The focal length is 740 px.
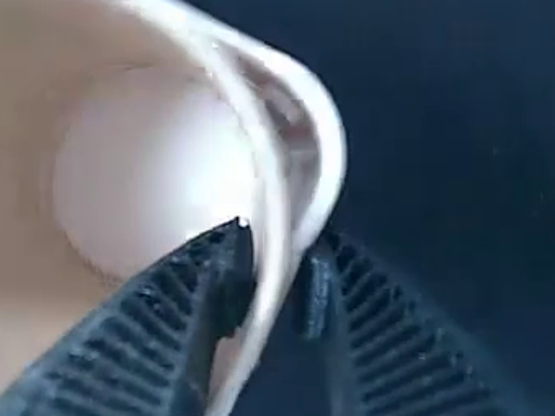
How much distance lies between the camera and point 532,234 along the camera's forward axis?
0.272 meters

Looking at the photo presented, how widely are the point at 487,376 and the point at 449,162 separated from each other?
18.2cm

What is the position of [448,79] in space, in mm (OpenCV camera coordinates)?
(64, -48, 272)

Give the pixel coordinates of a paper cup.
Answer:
(5,201)

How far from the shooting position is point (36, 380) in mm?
96

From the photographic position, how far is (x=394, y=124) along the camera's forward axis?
0.272m

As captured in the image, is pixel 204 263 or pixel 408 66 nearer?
pixel 204 263

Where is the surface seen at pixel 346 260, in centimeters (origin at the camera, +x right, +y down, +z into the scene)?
(1.2, 0.9, 12.5)

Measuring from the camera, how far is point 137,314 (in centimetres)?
10.8

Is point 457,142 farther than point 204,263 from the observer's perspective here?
Yes

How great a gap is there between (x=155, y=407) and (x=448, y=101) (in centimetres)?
20.5

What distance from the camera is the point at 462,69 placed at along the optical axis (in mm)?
272

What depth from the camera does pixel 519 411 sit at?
92 millimetres

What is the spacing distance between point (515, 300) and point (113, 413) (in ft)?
0.687

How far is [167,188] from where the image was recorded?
8.96 inches

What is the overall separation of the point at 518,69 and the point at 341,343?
0.198 metres

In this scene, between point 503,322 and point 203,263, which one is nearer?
point 203,263

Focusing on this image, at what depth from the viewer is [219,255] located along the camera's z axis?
12.5 centimetres
